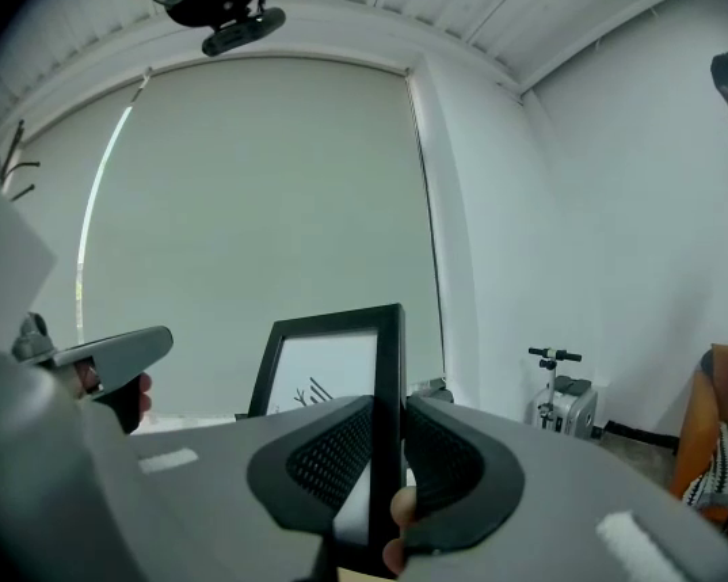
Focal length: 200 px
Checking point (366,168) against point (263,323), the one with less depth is point (263,323).
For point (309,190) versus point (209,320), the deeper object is point (309,190).
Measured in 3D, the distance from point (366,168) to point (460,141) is 45.2 centimeters.
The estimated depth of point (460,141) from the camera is 75.4 centimeters.
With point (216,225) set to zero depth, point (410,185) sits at 20.3 centimeters.
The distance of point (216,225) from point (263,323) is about 42.4 centimeters.
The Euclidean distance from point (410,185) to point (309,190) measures 46.6 centimeters.
